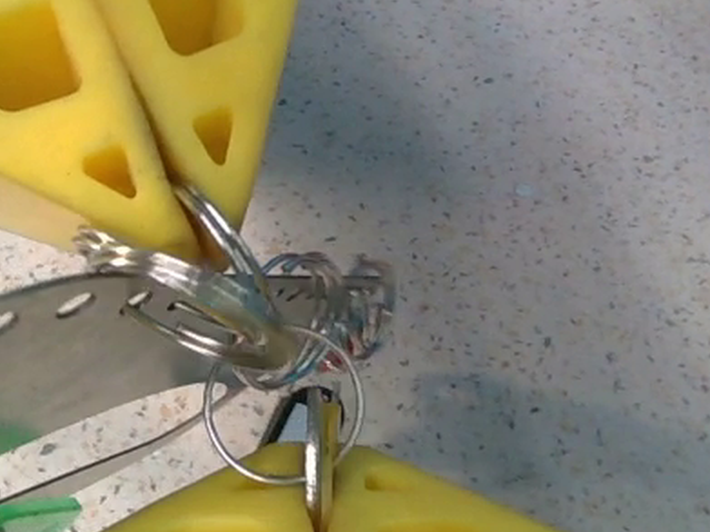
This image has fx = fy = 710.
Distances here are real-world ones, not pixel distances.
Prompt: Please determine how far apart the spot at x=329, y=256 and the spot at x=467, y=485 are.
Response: roughly 4.0 inches

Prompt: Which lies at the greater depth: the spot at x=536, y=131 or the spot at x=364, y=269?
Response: the spot at x=536, y=131

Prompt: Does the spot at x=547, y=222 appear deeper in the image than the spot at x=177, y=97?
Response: yes

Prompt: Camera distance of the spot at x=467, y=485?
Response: roughly 10.3 inches

